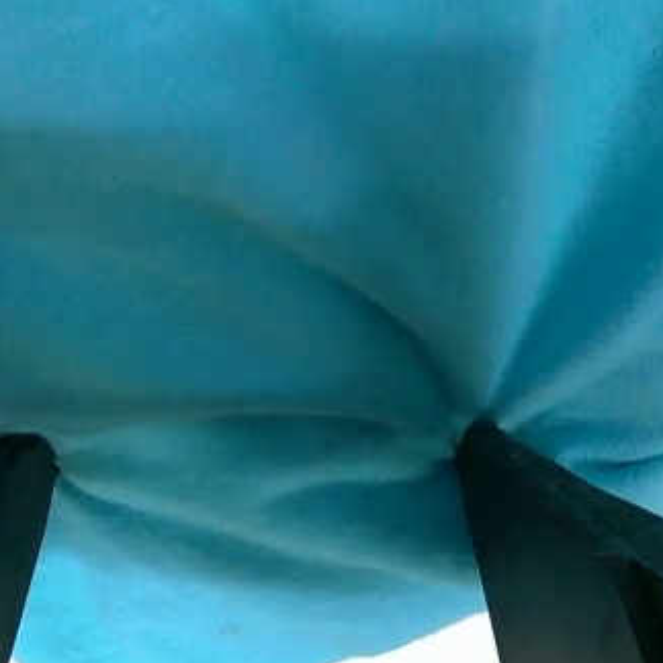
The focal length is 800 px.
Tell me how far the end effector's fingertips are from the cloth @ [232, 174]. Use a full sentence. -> From the fingertips, the distance to the cloth comes to 6.0cm.
